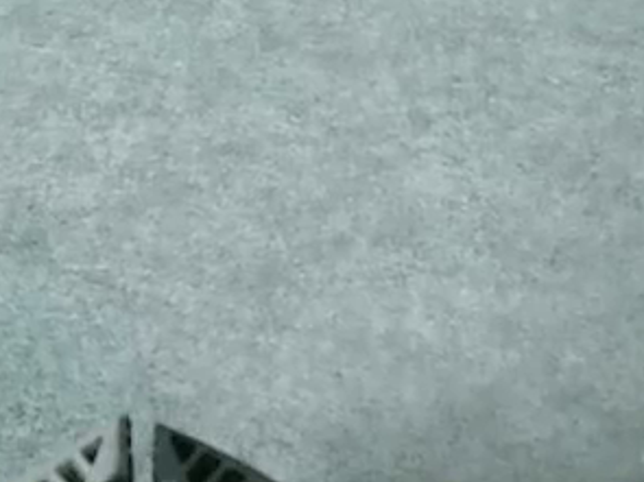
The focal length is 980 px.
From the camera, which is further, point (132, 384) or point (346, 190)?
point (346, 190)

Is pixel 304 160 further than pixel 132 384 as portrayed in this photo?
Yes

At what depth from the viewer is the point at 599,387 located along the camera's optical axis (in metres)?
0.244

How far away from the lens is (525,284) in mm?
255

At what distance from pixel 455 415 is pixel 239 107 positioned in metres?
0.103

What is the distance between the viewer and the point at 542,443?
23.7cm

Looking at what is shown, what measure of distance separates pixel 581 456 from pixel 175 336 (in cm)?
10.1

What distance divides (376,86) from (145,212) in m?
0.074

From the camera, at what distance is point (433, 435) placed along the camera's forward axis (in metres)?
0.236

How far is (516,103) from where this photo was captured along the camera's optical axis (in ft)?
0.917

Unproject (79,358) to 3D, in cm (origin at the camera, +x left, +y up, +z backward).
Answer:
(6.0, -2.9, -24.1)

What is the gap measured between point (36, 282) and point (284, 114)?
0.083 m

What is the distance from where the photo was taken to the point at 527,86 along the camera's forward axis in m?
0.282

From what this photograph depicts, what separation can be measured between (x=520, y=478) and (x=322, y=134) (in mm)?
104

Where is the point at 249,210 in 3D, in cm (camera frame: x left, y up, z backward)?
(1.9, 0.8, -26.1)

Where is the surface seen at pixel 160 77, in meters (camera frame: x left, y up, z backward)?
(0.046, 0.047, -0.280)

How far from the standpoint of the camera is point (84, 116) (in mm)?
273

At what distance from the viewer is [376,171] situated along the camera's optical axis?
0.268 metres

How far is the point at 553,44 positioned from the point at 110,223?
134 millimetres

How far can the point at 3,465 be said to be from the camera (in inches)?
8.96
